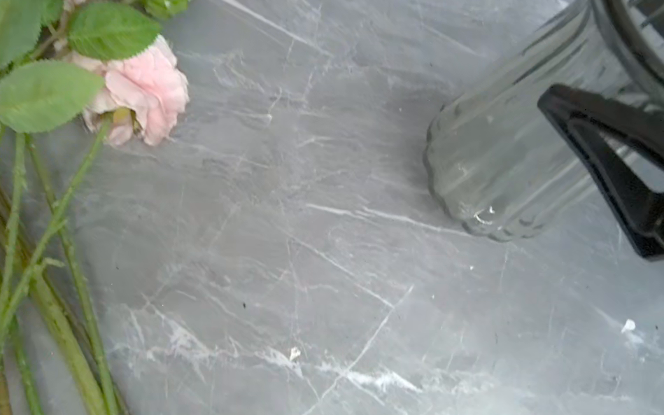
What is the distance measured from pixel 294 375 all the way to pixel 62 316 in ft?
0.45

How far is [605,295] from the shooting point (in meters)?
0.35

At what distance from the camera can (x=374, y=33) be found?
37.7 centimetres

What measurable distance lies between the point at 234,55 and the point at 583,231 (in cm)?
29.7

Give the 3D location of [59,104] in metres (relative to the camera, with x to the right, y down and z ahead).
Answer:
(-0.151, -0.054, 0.263)

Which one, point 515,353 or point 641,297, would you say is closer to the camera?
point 515,353

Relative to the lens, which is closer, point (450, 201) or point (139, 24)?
point (139, 24)

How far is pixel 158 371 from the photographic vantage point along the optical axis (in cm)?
28.6

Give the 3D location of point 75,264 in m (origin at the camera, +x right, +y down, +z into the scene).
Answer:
(-0.149, 0.030, 0.280)

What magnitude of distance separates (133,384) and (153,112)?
0.15 m

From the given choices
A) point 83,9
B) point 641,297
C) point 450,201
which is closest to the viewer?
point 83,9

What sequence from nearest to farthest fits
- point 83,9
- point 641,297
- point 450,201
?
point 83,9, point 450,201, point 641,297

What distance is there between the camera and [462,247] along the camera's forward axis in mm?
341

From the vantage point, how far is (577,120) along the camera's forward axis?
17.3 cm

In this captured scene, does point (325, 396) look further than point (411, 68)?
No

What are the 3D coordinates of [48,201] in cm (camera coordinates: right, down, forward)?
(-17.1, -0.4, 29.0)

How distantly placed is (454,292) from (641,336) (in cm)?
14.9

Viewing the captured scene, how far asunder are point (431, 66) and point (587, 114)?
0.736ft

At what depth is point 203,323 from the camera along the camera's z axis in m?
0.30

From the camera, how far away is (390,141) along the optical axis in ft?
1.16

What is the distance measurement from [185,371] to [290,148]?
0.499 ft

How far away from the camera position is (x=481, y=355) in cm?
32.3

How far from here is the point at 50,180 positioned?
304 mm
